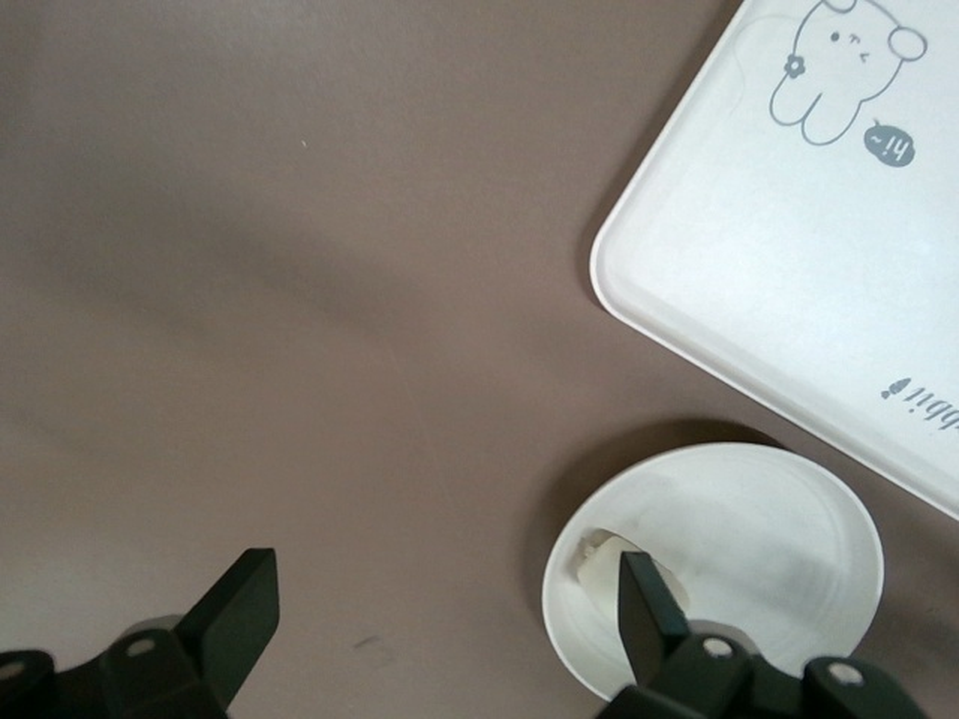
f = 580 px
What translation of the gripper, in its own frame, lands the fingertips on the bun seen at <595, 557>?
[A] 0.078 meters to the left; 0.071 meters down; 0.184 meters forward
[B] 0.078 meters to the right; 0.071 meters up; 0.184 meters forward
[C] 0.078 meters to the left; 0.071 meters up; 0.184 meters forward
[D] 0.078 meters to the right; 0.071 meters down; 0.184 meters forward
[D]
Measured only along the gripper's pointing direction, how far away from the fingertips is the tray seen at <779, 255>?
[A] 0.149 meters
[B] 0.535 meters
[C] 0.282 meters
[A]
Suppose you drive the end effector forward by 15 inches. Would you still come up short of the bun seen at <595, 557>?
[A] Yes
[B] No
[B]
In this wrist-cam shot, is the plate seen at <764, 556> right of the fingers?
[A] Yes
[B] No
[A]
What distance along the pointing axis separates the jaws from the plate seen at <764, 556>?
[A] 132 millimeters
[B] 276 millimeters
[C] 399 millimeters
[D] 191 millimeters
[D]
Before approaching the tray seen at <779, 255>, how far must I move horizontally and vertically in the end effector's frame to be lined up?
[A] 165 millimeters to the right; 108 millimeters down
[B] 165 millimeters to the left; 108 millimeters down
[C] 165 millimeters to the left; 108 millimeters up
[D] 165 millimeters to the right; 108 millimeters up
[D]
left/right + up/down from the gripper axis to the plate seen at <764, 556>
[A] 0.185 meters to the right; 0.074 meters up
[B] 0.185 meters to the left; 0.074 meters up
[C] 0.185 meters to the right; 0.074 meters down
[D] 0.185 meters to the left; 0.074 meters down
[C]
